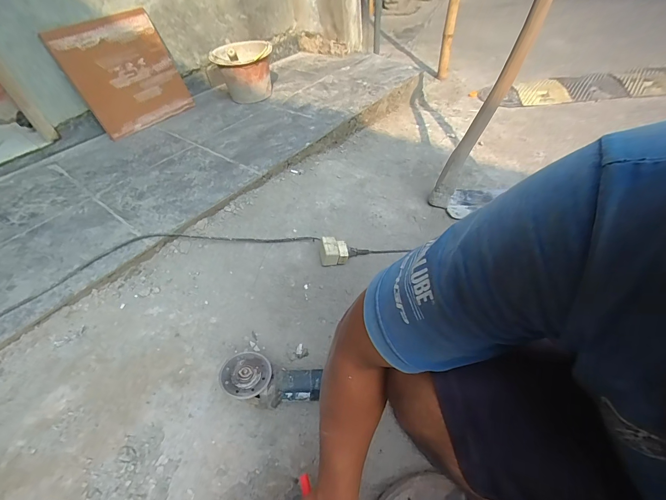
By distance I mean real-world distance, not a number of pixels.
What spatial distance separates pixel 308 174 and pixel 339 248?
0.409m

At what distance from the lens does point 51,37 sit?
4.168 feet

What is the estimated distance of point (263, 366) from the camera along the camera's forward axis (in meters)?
0.642

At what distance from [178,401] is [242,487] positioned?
0.210 meters

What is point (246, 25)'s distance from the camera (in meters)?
1.867

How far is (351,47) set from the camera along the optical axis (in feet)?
6.659

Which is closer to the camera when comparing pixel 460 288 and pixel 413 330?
pixel 460 288

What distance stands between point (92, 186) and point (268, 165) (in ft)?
2.107

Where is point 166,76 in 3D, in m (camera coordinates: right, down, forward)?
(-0.780, -0.810, 1.532)

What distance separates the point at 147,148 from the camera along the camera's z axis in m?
1.355

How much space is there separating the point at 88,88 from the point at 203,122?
466 mm

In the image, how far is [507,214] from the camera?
0.198 meters

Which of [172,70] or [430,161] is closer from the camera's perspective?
[430,161]

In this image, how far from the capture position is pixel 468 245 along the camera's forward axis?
0.218 metres

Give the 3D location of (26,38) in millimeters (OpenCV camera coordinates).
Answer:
(-1160, -799, 1240)

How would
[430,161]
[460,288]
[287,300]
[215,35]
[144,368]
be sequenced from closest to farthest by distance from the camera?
1. [460,288]
2. [144,368]
3. [287,300]
4. [430,161]
5. [215,35]

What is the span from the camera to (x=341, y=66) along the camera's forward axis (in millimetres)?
1851

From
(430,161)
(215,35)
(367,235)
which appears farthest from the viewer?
(215,35)

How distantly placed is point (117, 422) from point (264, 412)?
0.286 m

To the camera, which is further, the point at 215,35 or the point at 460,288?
the point at 215,35

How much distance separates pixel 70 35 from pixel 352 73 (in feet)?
4.022

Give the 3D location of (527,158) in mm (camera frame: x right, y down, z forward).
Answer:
(787, -371, 1327)

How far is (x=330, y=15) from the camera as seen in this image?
1.974 m
